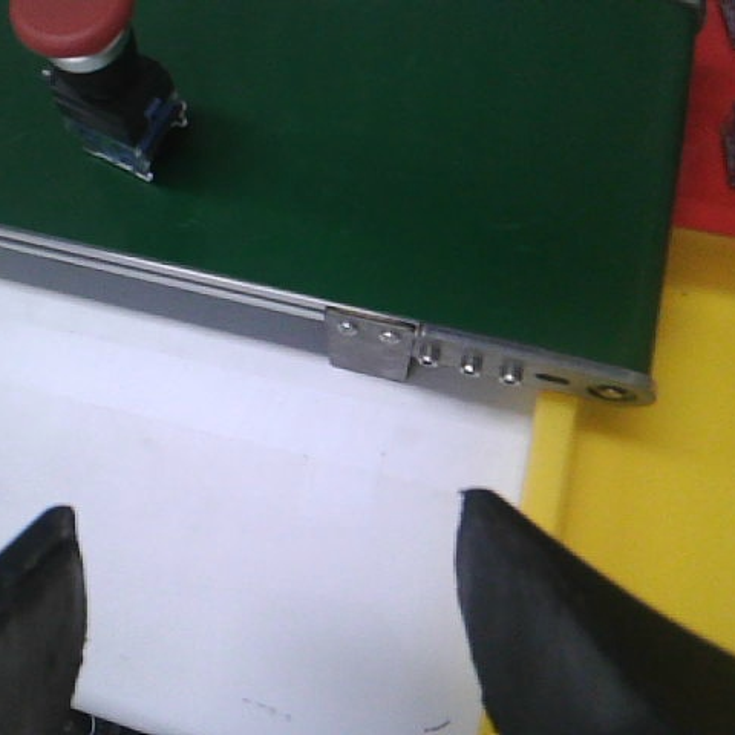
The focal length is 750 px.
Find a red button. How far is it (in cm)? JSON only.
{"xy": [60, 29], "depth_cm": 22.0}
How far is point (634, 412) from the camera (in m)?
0.311
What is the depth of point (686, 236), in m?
0.304
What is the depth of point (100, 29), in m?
0.220
